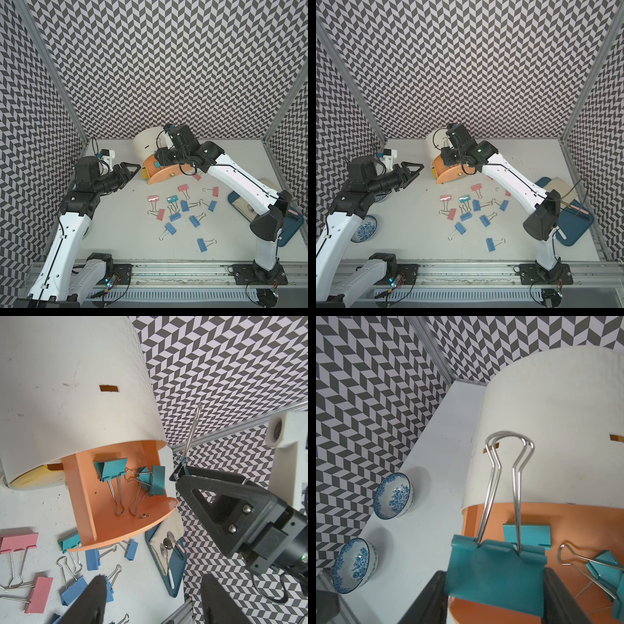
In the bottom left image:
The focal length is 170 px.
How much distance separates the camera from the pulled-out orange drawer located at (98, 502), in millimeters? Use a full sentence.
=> The range from the camera to the pulled-out orange drawer located at (98, 502) is 226 millimeters.
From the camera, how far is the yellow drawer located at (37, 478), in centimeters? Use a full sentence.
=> Looking through the camera, the yellow drawer located at (37, 478) is about 19.3 centimeters away.
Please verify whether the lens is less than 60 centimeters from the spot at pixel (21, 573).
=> yep
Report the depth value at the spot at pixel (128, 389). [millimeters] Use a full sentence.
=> The distance between the lens and the spot at pixel (128, 389) is 212 millimeters.
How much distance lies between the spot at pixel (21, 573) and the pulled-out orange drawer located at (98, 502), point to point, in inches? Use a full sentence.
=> In the real scene, the spot at pixel (21, 573) and the pulled-out orange drawer located at (98, 502) are separated by 8.0 inches, point to point.
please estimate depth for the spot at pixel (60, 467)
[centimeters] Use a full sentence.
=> The spot at pixel (60, 467) lies at roughly 19.1 centimeters from the camera.
